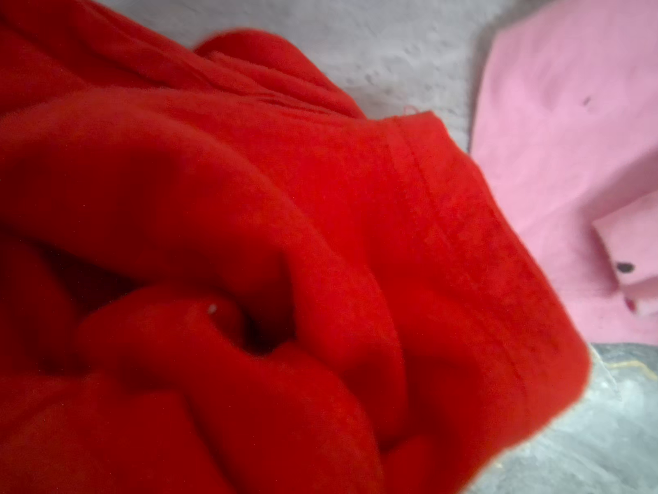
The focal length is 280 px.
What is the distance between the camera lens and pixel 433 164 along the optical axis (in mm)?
87

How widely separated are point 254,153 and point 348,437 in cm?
7.8

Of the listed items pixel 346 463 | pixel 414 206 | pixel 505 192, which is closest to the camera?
pixel 346 463

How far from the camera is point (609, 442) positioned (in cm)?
11.1

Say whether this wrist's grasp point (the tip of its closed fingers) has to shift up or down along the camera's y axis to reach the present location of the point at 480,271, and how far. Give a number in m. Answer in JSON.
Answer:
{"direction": "up", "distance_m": 0.045}

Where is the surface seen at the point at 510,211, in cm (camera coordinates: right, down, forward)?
(7.3, -1.3, 10.6)

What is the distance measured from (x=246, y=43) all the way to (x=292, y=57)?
2.2 cm

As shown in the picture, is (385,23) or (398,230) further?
(385,23)

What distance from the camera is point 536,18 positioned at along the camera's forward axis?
95 millimetres

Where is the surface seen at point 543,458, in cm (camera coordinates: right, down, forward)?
(9.9, 9.0, 11.8)

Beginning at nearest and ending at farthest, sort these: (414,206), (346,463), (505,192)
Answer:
(346,463) → (414,206) → (505,192)

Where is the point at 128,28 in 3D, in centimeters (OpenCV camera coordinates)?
(-7.9, -8.1, 11.8)

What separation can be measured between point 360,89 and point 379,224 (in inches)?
2.64

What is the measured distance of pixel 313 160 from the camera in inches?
3.46

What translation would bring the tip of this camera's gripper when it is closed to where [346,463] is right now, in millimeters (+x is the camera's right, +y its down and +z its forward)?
(-1, -5, -29)

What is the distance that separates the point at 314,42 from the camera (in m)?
0.12

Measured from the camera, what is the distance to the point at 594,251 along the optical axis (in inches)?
3.83

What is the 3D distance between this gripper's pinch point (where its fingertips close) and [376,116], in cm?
11.0

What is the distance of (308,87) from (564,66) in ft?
0.30

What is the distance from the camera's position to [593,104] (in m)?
0.09

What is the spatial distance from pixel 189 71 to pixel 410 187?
0.09 m

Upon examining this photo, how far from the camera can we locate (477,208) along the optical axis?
0.277 feet

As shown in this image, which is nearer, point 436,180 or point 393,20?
point 436,180

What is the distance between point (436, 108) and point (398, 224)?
61 mm

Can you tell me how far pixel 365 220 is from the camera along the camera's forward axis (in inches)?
3.44

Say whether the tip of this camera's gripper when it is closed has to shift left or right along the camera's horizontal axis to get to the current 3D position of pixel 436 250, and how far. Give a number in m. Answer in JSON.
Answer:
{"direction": "right", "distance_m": 0.028}

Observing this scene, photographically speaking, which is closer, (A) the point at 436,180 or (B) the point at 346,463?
(B) the point at 346,463
